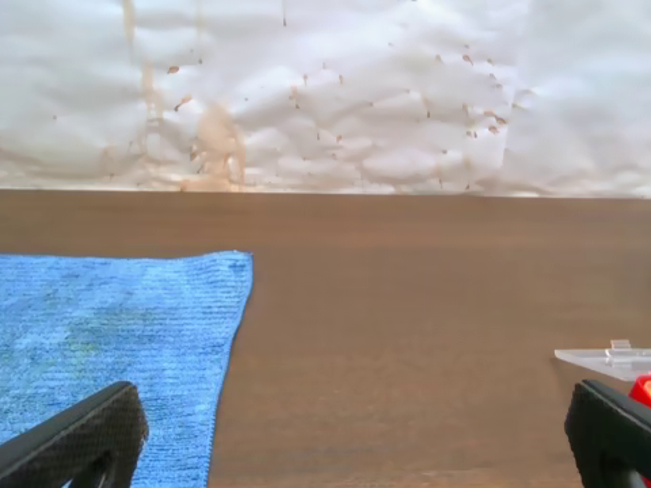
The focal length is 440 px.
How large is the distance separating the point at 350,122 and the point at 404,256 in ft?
0.70

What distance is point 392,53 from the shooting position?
0.55 meters

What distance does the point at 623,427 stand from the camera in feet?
0.24

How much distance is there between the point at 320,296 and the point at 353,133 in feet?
0.88

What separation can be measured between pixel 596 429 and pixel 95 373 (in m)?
0.33

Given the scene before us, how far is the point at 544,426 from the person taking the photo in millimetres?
291

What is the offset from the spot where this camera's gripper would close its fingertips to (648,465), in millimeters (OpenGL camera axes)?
(45, 2, 32)

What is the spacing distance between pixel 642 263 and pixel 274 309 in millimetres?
411

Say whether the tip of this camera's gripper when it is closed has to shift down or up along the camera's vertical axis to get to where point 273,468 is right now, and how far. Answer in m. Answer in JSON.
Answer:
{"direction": "down", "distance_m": 0.100}

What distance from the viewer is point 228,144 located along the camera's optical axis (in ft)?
1.96

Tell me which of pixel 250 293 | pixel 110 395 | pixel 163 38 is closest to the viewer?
pixel 110 395

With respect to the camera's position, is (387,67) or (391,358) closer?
(391,358)

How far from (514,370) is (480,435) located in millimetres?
73

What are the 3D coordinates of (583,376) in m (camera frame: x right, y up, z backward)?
(0.201, -0.103, -0.330)

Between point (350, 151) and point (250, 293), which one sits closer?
point (250, 293)

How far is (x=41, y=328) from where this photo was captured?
0.36m

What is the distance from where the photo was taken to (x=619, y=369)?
33.0cm

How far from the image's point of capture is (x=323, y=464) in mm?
269

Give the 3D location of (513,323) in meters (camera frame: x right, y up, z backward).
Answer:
(0.169, -0.071, -0.386)

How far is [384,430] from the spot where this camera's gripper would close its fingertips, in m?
0.21

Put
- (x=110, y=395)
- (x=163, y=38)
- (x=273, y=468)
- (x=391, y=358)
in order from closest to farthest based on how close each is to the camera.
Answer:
(x=110, y=395) < (x=273, y=468) < (x=391, y=358) < (x=163, y=38)

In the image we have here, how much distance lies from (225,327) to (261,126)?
313mm

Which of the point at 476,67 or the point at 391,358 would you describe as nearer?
the point at 391,358

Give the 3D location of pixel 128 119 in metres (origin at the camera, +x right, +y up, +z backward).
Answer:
(-0.254, 0.160, -0.577)

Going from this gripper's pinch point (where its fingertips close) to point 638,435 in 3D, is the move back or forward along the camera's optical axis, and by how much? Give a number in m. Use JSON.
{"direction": "back", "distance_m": 0.028}

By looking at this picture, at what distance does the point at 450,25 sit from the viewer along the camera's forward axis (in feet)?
1.76

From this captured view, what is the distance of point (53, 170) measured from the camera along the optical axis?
0.61m
